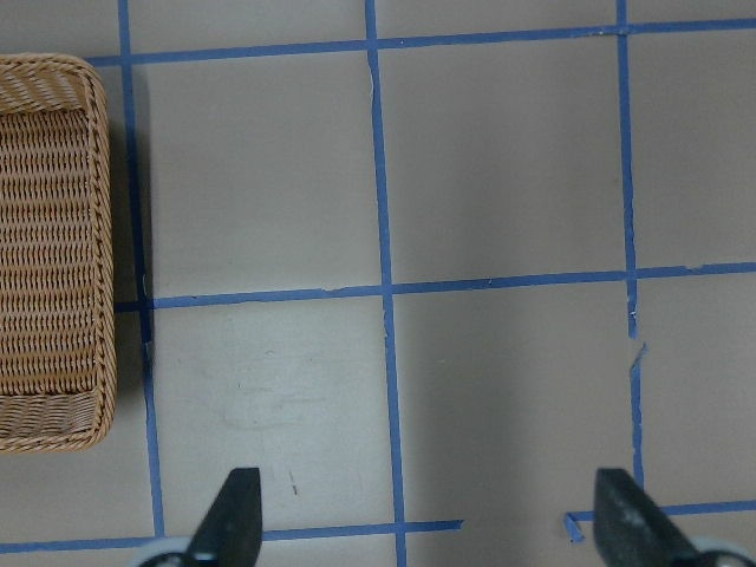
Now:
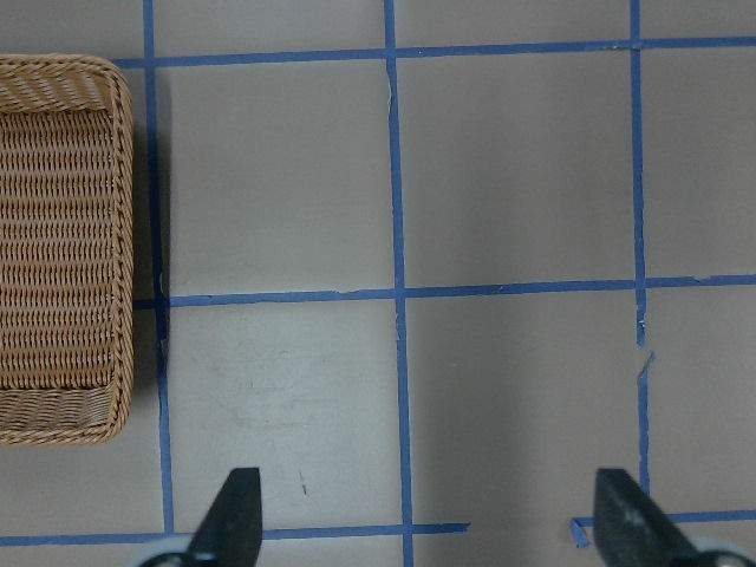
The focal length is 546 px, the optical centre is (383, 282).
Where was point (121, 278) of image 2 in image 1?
[101, 281]
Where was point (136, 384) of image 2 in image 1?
[120, 388]
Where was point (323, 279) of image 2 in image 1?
[308, 277]
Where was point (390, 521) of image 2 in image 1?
[382, 520]
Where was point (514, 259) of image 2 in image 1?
[502, 252]
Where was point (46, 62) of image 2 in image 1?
[18, 61]
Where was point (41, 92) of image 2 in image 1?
[16, 93]
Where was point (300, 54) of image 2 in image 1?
[279, 48]
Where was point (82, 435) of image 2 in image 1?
[66, 441]
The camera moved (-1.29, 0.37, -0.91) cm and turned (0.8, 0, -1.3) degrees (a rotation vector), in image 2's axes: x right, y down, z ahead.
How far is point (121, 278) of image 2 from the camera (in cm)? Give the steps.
Match in image 1: (101, 281)
Lens distortion: small
Corrected for the turn = (101, 281) rotated by (-0.8, 0, 1.3) degrees = (101, 282)
Parallax in x = 101 - 121 = -20 px
Pixels from centre = 101 - 383 = -282 px
Depth = (focal length · move right - pixels from centre · move ahead) / parallax = (546 · (-1.29) - (-282) · (-0.91)) / (-20) = (-704.34 - 256.62) / (-20) = -960.96 / (-20) = 48.0 cm
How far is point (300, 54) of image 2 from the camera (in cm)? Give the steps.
Match in image 1: (279, 48)
Lens distortion: small
Corrected for the turn = (279, 48) rotated by (-0.8, 0, 1.3) degrees = (285, 55)
Parallax in x = 285 - 300 = -15 px
Pixels from centre = 285 - 383 = -98 px
Depth = (focal length · move right - pixels from centre · move ahead) / parallax = (546 · (-1.29) - (-98) · (-0.91)) / (-15) = (-704.34 - 89.18) / (-15) = -793.52 / (-15) = 52.9 cm
